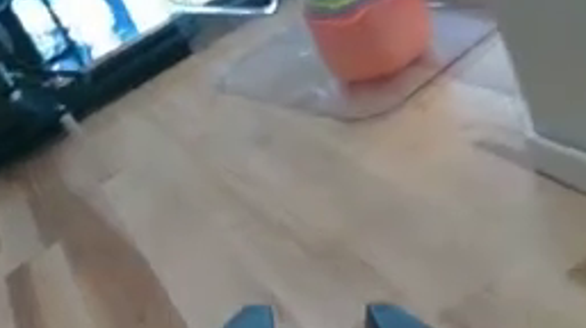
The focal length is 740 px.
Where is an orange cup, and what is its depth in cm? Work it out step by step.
Pixel: (370, 42)
Endpoints: (319, 53), (430, 17)
Apparent span = √((430 − 319)² + (53 − 17)²) = 117 px
Physical span ≈ 7.8 cm
Distance from the camera = focal length × physical span / apparent span = 740 × 7.8 / 117 = 49.3 cm
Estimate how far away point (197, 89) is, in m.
0.65
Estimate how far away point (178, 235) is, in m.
0.46
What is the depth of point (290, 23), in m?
0.69
